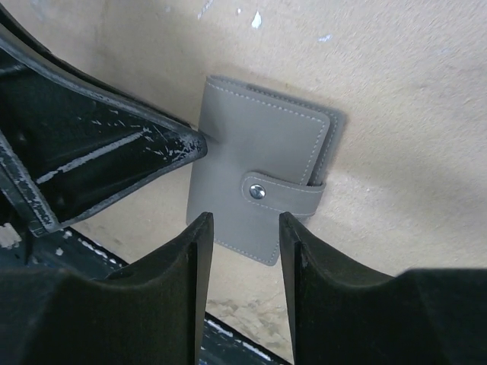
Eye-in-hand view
Moving straight along its axis, the tool tip reaches the level of the grey card holder near (272, 141) after 51 mm.
The grey card holder near (272, 141) is positioned to the gripper's right.
